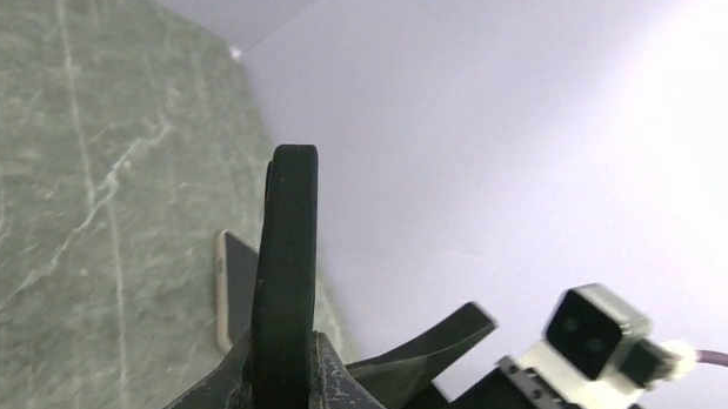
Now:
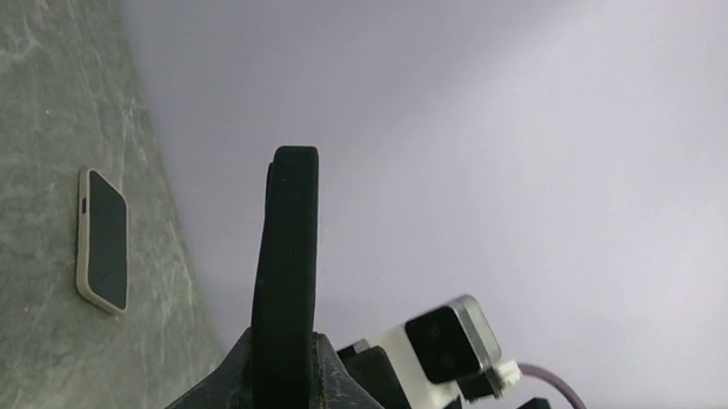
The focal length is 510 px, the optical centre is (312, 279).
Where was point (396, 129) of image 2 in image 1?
[539, 136]
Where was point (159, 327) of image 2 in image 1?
hidden
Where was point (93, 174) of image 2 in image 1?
[228, 235]
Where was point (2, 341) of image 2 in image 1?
[148, 401]
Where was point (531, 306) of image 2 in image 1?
out of view
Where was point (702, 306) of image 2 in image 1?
out of view
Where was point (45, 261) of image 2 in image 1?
[186, 322]
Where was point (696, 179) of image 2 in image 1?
out of view
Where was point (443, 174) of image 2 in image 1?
[605, 174]
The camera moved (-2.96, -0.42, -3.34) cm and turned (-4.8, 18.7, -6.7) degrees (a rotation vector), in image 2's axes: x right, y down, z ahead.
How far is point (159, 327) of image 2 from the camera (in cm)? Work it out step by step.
Same point in image 1: hidden, so can't triangulate
Estimated depth ≈ 63.0 cm
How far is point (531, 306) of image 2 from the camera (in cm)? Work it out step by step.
Same point in image 1: out of view, so can't triangulate
Estimated depth ≈ 82.1 cm
